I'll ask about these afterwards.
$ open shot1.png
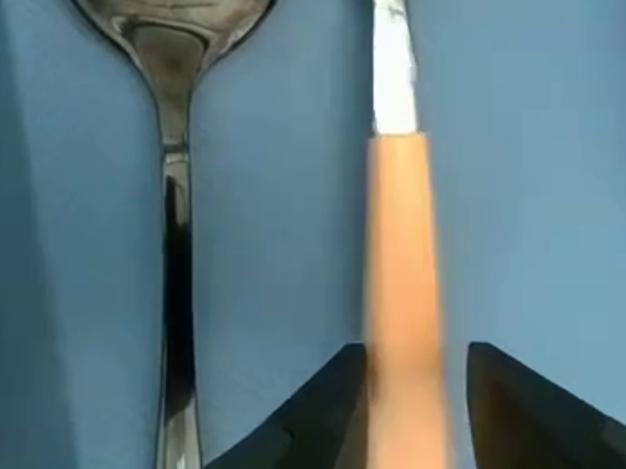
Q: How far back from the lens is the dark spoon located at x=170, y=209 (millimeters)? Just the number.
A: 101
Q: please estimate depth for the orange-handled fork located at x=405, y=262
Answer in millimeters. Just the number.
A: 108
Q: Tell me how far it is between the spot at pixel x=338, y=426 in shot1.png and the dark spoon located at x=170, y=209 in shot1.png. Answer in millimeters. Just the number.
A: 50
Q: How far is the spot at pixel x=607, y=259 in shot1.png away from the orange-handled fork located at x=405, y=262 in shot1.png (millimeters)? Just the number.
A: 67
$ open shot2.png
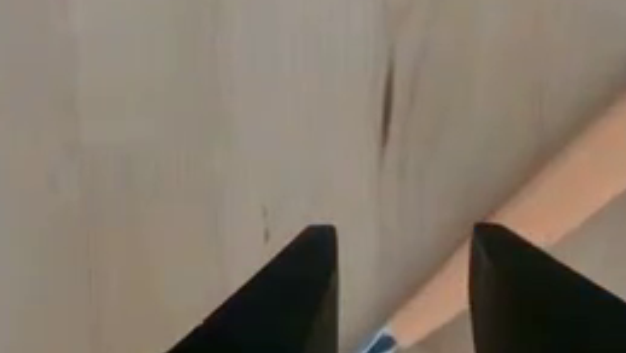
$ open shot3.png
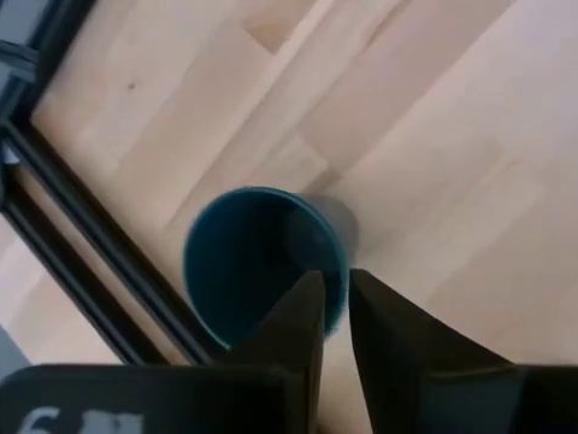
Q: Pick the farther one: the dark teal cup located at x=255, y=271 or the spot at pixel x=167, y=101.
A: spot at pixel x=167, y=101
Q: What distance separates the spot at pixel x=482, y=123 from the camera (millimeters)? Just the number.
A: 233
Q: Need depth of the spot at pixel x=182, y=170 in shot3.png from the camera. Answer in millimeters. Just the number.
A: 291
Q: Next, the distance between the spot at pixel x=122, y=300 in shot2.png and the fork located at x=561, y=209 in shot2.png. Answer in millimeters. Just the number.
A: 136
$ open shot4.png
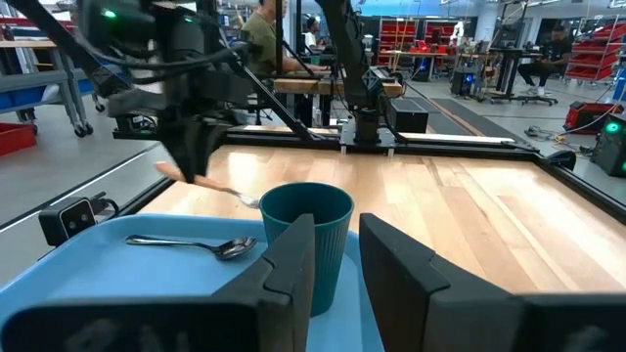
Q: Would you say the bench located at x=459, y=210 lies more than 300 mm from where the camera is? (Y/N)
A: Y.
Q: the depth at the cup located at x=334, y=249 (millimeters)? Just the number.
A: 264
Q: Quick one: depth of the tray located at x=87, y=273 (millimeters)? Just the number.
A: 336
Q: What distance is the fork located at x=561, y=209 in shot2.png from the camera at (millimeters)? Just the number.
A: 219
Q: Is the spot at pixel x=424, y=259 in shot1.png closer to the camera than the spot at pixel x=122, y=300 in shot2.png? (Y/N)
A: Y.
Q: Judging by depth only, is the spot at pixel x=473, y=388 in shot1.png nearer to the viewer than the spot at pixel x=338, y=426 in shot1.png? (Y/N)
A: N.
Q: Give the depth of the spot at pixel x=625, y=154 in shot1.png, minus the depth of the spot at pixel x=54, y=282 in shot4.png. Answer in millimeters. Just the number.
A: -176
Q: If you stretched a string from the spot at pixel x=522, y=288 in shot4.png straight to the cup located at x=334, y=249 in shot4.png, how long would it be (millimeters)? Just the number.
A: 221
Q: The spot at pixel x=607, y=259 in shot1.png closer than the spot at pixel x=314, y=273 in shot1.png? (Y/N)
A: N.
